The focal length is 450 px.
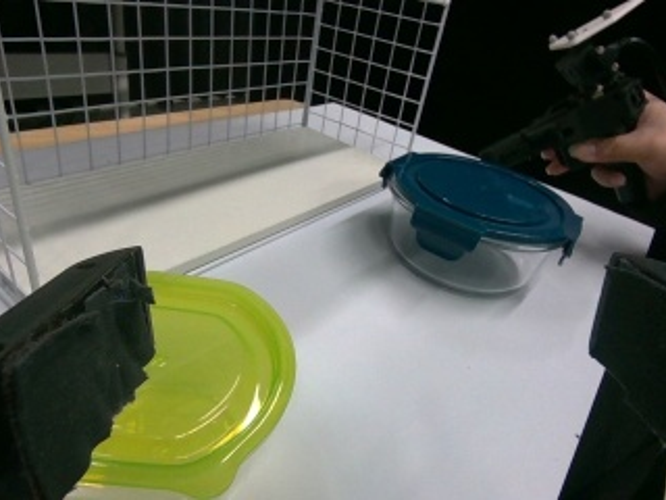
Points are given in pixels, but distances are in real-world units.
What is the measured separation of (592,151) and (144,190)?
0.39 meters

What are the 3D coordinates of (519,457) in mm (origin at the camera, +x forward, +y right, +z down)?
(235, 97, 108)

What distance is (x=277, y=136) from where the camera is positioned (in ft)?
1.76

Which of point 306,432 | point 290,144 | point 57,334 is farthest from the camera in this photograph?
point 290,144

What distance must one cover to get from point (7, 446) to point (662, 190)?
49.1 cm

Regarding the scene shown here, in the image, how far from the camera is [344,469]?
8.38 inches

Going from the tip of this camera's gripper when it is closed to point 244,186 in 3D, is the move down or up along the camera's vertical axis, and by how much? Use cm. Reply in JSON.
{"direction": "up", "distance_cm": 6.5}

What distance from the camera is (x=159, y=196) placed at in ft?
1.20

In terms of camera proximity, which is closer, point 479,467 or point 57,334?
point 57,334

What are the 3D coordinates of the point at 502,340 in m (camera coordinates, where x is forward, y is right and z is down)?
(0.313, 0.117, 0.063)

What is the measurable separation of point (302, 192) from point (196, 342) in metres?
0.26

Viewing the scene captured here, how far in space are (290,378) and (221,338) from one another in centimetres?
3.6

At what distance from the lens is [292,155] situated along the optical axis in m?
0.50

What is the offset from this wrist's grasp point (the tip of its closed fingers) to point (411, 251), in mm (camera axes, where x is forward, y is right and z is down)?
(270, 57, -7)

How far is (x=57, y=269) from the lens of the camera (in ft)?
0.89

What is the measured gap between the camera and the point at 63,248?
0.29 m

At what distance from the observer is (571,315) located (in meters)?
0.35

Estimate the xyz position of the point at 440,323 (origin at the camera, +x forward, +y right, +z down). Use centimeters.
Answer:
(31.8, 7.5, 5.2)

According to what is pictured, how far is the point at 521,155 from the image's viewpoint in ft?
1.37

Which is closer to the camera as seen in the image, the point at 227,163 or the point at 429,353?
the point at 429,353

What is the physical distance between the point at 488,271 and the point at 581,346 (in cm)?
8.9

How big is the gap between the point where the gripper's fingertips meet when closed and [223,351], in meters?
0.09

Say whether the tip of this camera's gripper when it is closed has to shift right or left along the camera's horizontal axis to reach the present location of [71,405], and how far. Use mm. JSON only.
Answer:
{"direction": "left", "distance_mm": 46}

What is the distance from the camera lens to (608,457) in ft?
0.80

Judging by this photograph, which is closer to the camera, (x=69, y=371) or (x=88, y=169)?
(x=69, y=371)

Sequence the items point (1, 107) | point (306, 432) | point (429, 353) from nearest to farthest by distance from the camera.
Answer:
point (1, 107), point (306, 432), point (429, 353)
